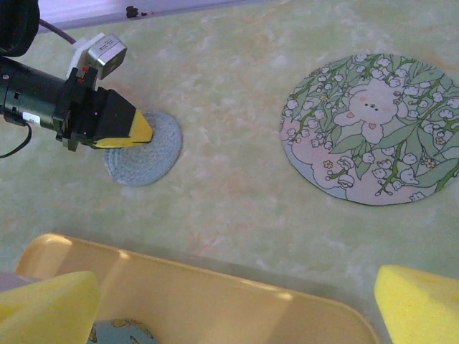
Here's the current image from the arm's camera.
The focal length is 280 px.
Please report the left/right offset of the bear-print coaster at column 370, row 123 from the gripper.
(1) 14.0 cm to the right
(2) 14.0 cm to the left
1
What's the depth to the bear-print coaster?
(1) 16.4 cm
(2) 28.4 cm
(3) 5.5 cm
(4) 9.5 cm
2
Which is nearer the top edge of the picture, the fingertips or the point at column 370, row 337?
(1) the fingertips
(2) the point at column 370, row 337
1
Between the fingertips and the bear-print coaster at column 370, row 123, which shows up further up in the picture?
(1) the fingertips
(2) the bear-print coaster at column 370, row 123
2
